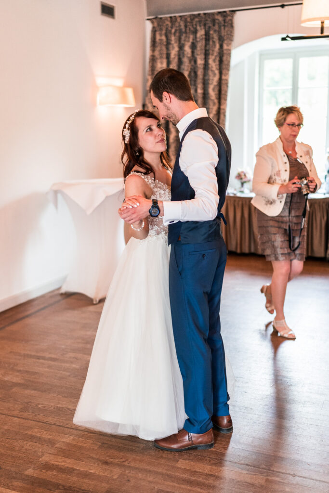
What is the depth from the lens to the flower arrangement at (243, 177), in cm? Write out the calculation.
Edge pixels: (238, 171), (248, 182)
True span across the view ≈ 19.5 cm
Span in pixels = √((248 - 238)² + (182 - 171)²) = 15 px
Focal length ≈ 510 px
Depth = focal length × true span / span in pixels = 510 × 19.5 / 15 = 663.0 cm
